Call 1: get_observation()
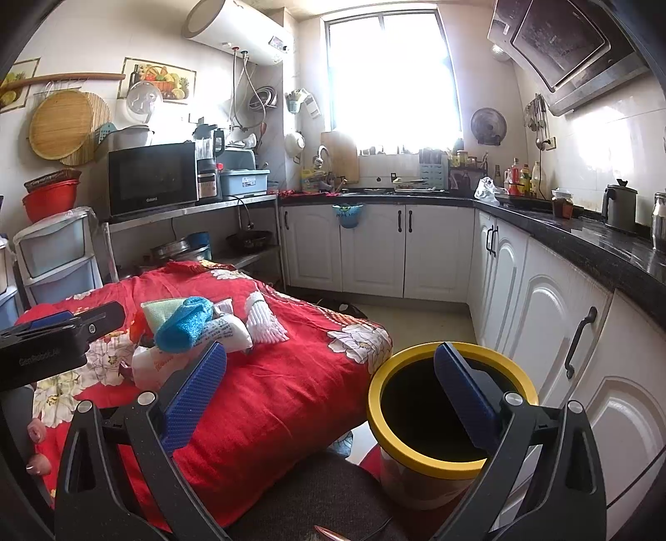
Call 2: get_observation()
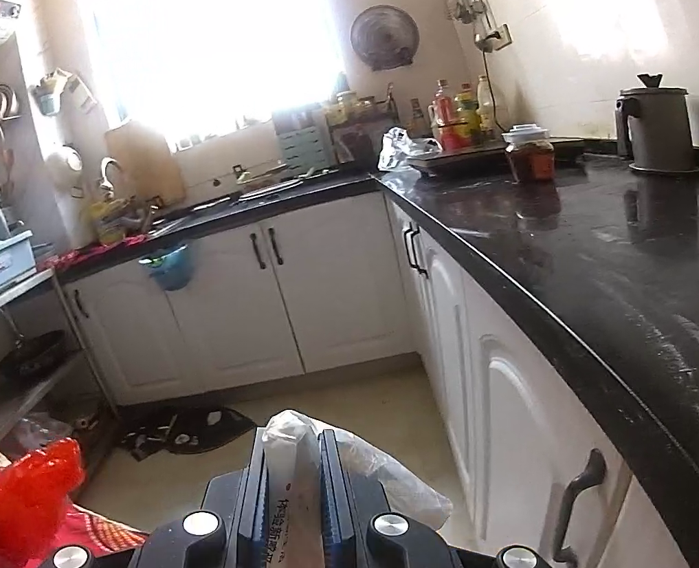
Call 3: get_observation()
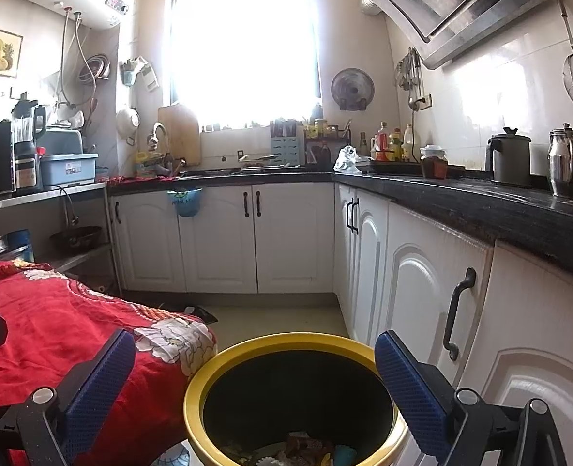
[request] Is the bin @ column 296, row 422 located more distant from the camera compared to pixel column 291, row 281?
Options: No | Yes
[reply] No
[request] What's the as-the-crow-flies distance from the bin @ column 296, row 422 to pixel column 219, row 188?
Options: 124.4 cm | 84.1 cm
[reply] 124.4 cm
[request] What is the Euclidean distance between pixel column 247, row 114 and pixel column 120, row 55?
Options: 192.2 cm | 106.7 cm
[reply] 106.7 cm
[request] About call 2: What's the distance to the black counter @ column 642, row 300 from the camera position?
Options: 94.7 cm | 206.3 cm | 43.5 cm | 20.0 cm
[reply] 20.0 cm
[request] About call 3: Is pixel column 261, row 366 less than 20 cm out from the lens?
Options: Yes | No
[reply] No
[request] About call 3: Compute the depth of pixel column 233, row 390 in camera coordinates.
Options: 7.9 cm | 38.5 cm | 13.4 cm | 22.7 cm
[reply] 38.5 cm
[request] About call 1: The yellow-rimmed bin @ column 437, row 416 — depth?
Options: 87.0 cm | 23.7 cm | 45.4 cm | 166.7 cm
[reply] 45.4 cm
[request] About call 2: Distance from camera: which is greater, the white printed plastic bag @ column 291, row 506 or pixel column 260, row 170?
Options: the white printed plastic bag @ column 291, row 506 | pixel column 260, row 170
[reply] pixel column 260, row 170
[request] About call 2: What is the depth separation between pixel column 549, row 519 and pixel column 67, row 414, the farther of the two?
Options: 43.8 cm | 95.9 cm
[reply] 95.9 cm
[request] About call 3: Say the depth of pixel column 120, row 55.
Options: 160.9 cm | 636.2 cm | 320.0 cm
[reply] 160.9 cm
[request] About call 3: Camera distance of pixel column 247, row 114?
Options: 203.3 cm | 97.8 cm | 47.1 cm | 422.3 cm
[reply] 203.3 cm
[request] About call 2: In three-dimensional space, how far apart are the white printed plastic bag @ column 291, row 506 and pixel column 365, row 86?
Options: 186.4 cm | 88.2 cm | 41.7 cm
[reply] 186.4 cm
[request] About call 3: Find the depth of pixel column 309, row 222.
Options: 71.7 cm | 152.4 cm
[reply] 152.4 cm
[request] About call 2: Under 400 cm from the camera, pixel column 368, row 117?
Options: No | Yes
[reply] Yes
